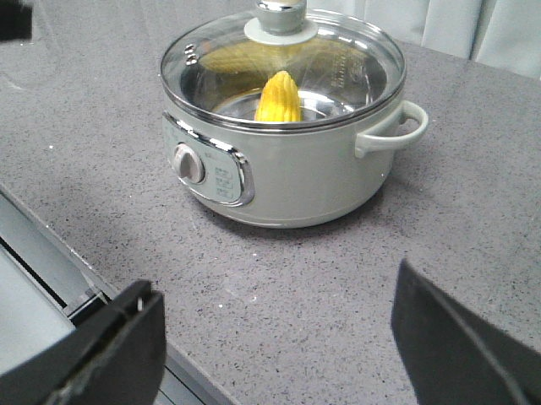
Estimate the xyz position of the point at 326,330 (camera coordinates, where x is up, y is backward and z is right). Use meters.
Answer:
(-0.116, -0.351, 0.049)

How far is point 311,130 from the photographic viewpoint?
1.081ft

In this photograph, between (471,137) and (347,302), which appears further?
(471,137)

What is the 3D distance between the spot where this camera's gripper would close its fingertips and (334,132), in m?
0.239

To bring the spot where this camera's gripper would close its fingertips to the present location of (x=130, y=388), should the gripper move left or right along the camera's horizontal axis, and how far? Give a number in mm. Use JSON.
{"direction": "left", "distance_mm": 34}

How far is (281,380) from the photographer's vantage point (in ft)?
1.057

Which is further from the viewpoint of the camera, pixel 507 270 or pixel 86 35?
pixel 86 35

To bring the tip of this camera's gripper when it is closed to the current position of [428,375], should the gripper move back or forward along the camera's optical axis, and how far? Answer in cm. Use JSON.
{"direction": "back", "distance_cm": 2.3}

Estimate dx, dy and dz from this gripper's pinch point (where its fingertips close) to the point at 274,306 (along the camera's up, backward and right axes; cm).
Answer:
(-6.9, -25.1, 0.3)

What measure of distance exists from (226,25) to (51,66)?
404 millimetres

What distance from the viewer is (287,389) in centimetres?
31.7

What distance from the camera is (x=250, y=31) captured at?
0.393m

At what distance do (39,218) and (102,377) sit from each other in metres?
0.433

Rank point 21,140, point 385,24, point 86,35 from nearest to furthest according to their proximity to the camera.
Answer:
point 21,140
point 385,24
point 86,35

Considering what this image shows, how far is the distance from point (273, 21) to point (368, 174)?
0.162m

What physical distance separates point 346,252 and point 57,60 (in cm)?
61.8

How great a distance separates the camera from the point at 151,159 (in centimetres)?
52.3

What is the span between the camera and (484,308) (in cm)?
36.1

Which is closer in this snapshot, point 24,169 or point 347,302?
point 347,302

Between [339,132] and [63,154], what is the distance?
37.4 cm

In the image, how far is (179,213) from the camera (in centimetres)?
45.4

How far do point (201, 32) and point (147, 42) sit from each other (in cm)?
36.1

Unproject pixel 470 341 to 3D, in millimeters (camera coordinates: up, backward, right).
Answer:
(-28, -78, 38)

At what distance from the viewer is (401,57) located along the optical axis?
0.396 meters

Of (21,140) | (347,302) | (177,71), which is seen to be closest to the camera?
(347,302)

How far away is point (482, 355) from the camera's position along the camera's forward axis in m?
0.073

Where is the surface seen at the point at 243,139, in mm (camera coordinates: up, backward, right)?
(43, -337, -20)
